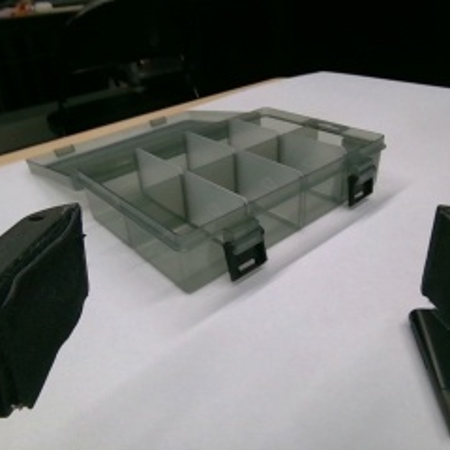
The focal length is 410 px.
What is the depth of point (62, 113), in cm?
122.2
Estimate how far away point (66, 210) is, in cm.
9.1
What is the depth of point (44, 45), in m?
1.427
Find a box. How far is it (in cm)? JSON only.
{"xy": [209, 182], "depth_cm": 25.4}
